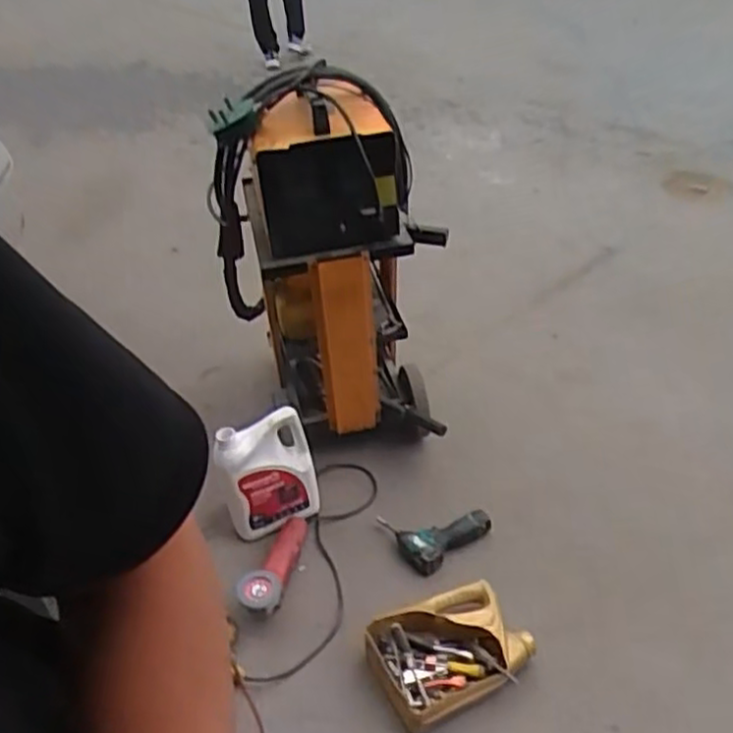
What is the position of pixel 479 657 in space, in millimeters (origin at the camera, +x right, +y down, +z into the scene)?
(218, 560, 1410)

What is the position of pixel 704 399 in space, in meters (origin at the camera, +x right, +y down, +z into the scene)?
(0.904, 0.088, 1.959)

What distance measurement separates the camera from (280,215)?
5.123ft

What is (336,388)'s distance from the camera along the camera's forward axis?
183.3 cm

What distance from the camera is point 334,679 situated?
4.699 feet

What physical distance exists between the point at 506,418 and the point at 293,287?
33.43 inches

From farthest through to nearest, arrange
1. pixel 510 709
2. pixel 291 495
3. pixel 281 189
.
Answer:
pixel 291 495 → pixel 281 189 → pixel 510 709

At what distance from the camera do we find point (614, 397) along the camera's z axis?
203.8 centimetres

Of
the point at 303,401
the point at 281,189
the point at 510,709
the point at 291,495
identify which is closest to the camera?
the point at 510,709

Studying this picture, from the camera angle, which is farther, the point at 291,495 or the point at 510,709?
the point at 291,495

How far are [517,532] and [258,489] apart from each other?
2.030ft

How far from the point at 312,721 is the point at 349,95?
124.2 centimetres

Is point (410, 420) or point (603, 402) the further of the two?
point (603, 402)

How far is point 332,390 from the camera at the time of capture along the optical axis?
72.62 inches

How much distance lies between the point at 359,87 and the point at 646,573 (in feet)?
3.989

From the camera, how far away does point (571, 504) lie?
69.89 inches

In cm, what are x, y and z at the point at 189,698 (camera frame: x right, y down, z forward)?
(-8.0, 14.9, 33.0)

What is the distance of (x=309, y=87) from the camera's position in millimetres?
1476

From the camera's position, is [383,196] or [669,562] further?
[669,562]

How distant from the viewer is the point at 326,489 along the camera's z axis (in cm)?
179.1

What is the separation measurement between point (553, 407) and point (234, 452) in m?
0.982

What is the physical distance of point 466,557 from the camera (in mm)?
1676

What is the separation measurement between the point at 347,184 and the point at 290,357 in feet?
1.796
